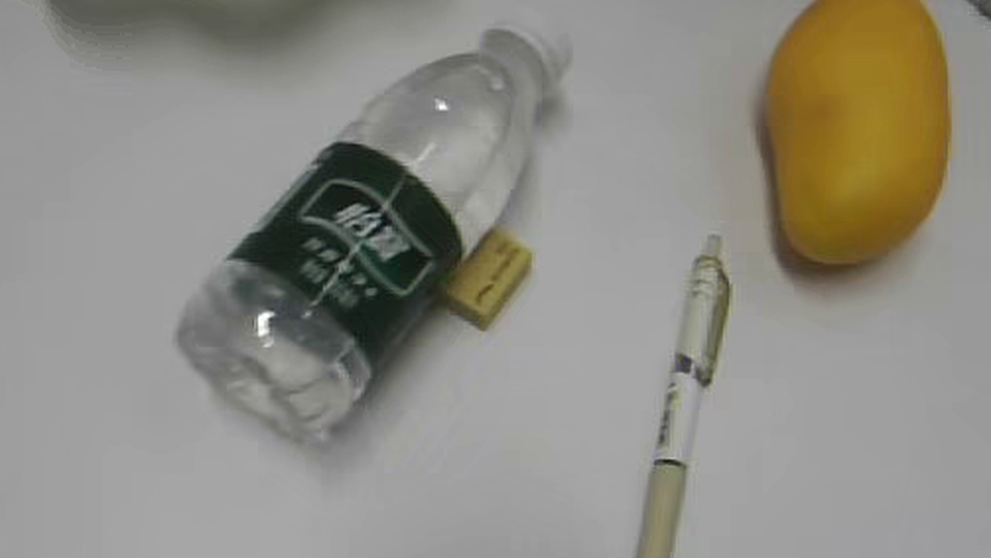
Q1. If I poke the mango on its left side, will it slide toward the centre of the photo?
A: yes
B: no
A1. B

Q2. If this image were projected onto a thin translucent screen, which side of the bottle located at (302, 314) would the yellow eraser seem to be on, right or left, to someone standing beside the projector?
A: left
B: right
A2. B

Q3. If the gripper ignored the item closer to the image's top edge, which of the mango or the yellow eraser would it pick?
A: the mango
B: the yellow eraser
A3. B

Q4. If the image were cropped to keep only x >= width / 2, would the mango be cut out?
A: yes
B: no
A4. B

Q5. From the camera's view, which side of the yellow eraser faces away from the bottle located at (302, 314), left or right, so a sideways reach there won't hit the bottle located at (302, 314)?
A: right
B: left
A5. A

